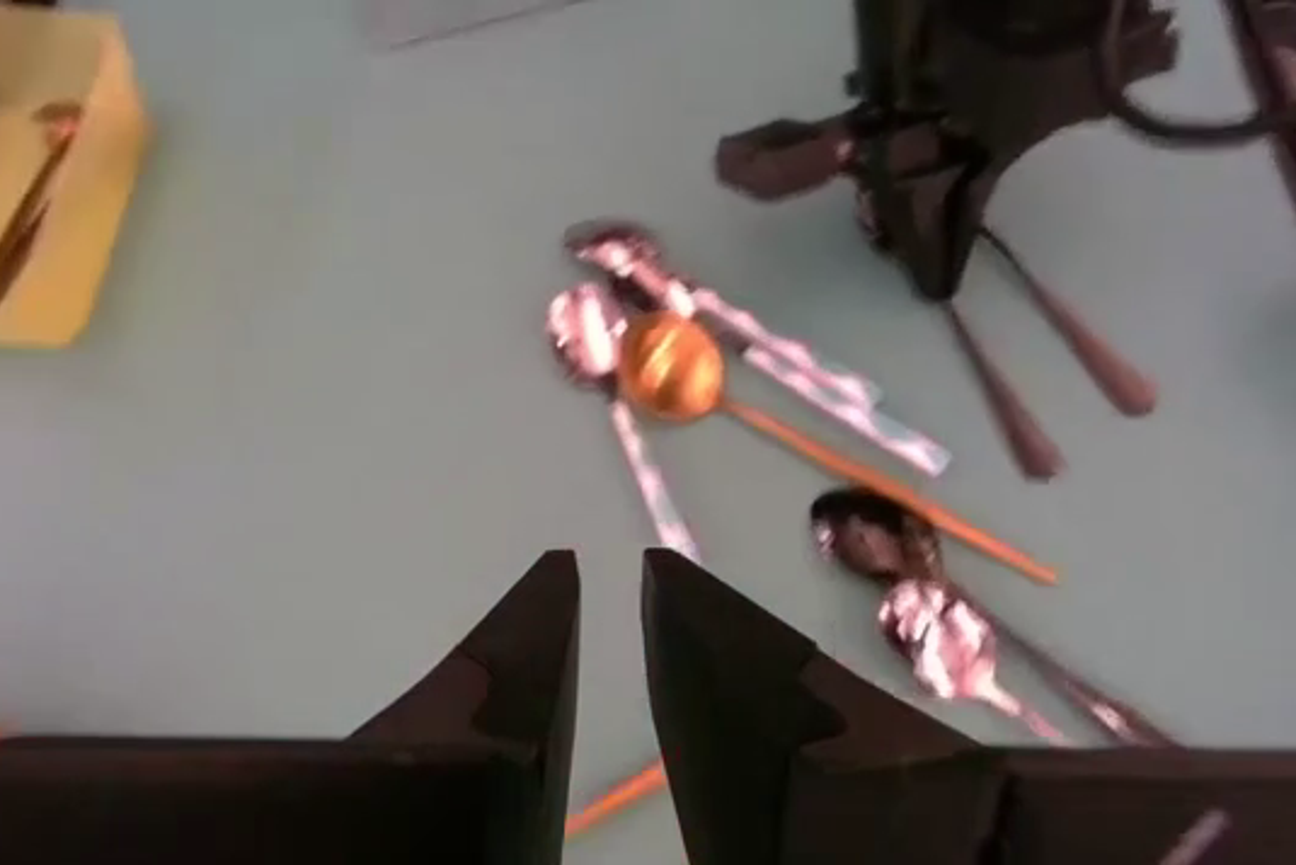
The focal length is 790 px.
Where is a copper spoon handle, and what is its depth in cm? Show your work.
Location: (1040, 459)
Edge pixels: (945, 301), (1051, 478)
Span in pixels = sqrt((1051 - 945)^2 + (478 - 301)^2) = 206 px
Physical span: about 9.3 cm
Distance from the camera = focal length * physical span / span in pixels = 790 * 9.3 / 206 = 35.7 cm
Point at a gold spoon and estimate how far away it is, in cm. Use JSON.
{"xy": [674, 359], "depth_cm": 35.1}
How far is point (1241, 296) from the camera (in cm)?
35.4
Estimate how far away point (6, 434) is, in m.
0.409
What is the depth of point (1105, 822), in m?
0.035
